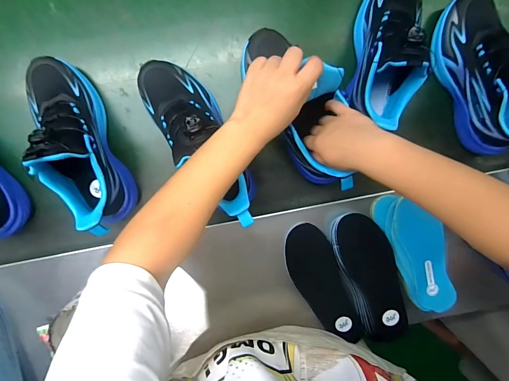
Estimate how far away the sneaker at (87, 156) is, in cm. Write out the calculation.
Edge pixels: (32, 59), (103, 233)
Real size across the view ≈ 24.9 cm
Size in the image = sqrt((103 - 32)^2 + (233 - 59)^2) = 188 px
Focal length ≈ 310 px
Distance from the camera = focal length * real size / size in the image = 310 * 24.9 / 188 = 41.1 cm
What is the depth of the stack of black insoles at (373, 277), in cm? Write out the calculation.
Edge pixels: (349, 213), (395, 339)
Real size across the view ≈ 21.6 cm
Size in the image = sqrt((395 - 349)^2 + (339 - 213)^2) = 134 px
Distance from the camera = focal length * real size / size in the image = 310 * 21.6 / 134 = 50.0 cm
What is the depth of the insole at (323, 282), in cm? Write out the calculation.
Edge pixels: (305, 222), (351, 343)
Real size across the view ≈ 21.0 cm
Size in the image = sqrt((351 - 305)^2 + (343 - 222)^2) = 129 px
Distance from the camera = focal length * real size / size in the image = 310 * 21.0 / 129 = 50.5 cm
